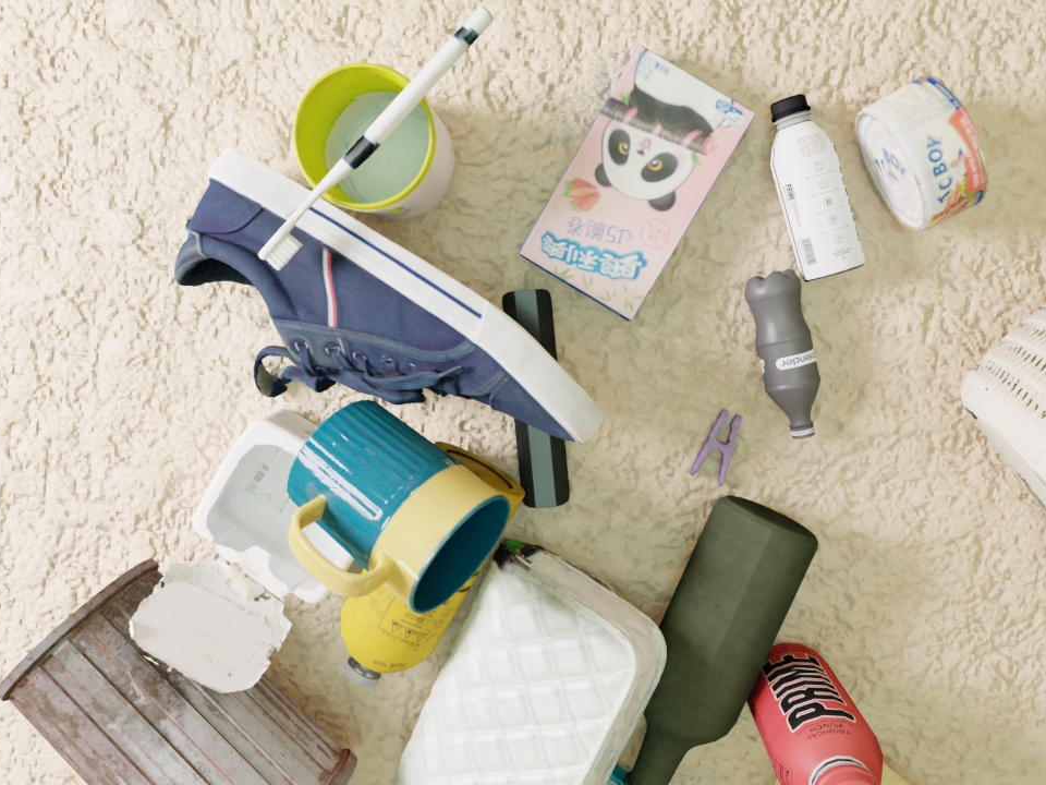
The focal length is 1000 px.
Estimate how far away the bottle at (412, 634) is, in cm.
66.2
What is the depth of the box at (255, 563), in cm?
65.6
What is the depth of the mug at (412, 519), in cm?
57.4
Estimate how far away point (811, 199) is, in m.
0.619
